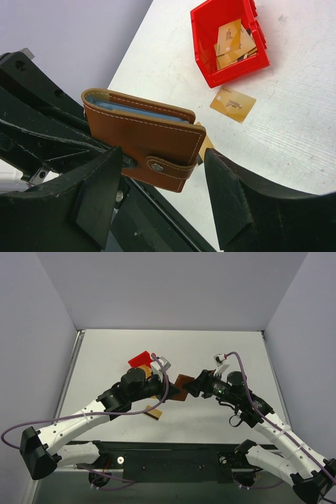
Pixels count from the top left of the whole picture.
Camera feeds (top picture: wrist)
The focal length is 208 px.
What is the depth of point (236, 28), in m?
0.453
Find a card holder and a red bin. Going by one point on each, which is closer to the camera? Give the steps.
Card holder: pixel (141, 139), depth ≈ 14.4 cm
Red bin: pixel (238, 73), depth ≈ 39.2 cm
Comparison: 14.4 < 39.2
Answer: card holder
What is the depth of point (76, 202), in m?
0.073
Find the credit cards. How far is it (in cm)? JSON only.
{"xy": [231, 39], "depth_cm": 45.2}
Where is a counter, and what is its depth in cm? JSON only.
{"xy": [294, 121], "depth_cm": 33.7}
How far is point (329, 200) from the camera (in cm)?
4.1
